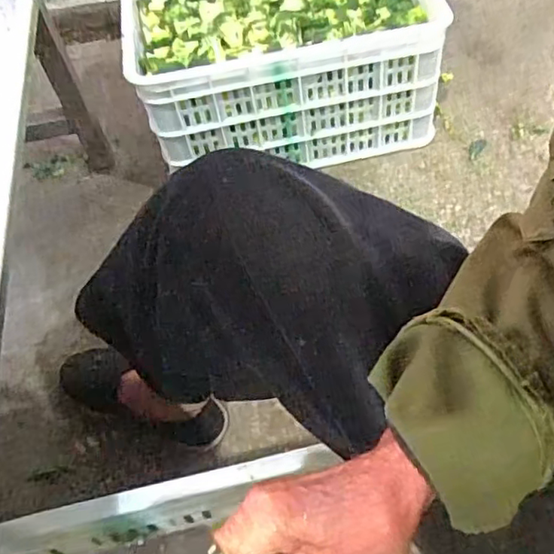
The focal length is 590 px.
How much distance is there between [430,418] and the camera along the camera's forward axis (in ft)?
1.110

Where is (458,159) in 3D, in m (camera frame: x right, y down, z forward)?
(0.341, -0.220, 1.067)

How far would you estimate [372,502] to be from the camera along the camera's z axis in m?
0.328

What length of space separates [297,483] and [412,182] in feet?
2.587

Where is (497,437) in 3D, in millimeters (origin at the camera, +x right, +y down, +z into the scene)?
(125, 89, 339)

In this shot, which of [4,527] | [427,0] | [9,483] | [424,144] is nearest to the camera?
[4,527]

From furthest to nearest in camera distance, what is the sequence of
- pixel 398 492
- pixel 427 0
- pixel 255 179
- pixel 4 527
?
pixel 427 0 > pixel 4 527 > pixel 255 179 > pixel 398 492

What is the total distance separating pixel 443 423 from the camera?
0.338 m

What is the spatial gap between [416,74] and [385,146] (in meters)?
0.163

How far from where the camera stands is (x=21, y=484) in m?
0.794

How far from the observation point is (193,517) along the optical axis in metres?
0.535

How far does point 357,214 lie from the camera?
0.444m

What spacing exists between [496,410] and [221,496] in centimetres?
28.0

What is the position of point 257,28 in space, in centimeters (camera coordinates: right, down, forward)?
(-3.3, -41.8, 95.3)

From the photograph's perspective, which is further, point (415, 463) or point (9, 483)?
point (9, 483)

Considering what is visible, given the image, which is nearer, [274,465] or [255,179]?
[255,179]

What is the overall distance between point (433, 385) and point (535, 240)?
0.116 meters

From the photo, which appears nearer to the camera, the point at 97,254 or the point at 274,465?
the point at 274,465

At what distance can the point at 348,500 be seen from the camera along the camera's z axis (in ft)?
1.097

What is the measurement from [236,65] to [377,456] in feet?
2.188

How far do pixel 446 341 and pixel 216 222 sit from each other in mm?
192

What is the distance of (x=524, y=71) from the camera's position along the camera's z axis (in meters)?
1.163

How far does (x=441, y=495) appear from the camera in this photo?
33.0 centimetres
